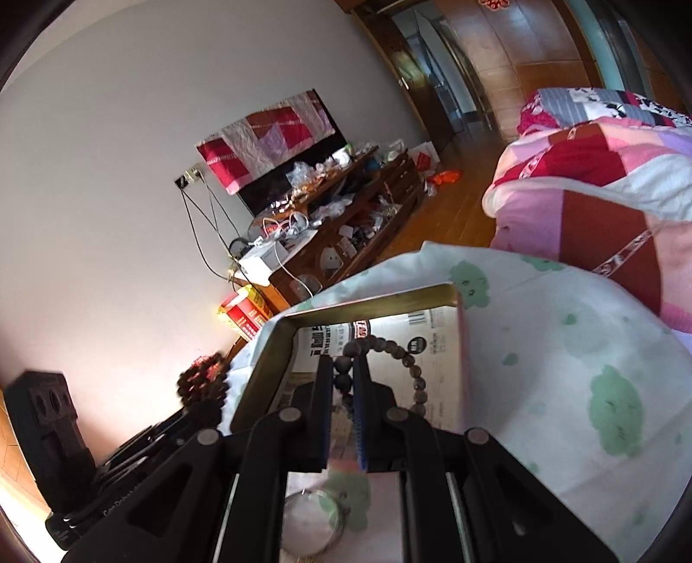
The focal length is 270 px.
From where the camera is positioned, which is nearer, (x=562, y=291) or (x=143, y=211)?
(x=562, y=291)

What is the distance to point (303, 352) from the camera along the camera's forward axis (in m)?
0.299

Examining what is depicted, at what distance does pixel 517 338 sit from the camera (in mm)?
177

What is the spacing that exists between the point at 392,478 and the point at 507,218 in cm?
43.3

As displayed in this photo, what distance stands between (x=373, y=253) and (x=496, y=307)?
53.56 inches

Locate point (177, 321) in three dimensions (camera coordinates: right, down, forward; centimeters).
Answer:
(-90.0, 14.6, 128.9)

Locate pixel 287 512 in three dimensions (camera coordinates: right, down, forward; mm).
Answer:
(-42, 181, 164)

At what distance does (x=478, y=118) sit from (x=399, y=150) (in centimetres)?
277.2

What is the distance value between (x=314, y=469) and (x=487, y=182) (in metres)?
2.115

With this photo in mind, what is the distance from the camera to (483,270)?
24.5cm

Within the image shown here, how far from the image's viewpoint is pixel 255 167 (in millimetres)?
1282

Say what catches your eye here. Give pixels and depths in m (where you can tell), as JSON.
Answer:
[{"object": "wooden beads", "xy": [201, 383]}, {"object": "dark bead bracelet", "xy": [407, 360]}, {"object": "tin", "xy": [368, 305], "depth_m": 0.258}, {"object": "silver bangle", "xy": [312, 529]}]

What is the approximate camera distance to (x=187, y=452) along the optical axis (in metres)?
0.054

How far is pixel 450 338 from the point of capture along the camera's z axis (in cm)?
21.5

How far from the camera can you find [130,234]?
41.77 inches

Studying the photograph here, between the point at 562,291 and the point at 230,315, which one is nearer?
the point at 562,291

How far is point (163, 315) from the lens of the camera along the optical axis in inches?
48.62

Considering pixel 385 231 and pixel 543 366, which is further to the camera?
pixel 385 231
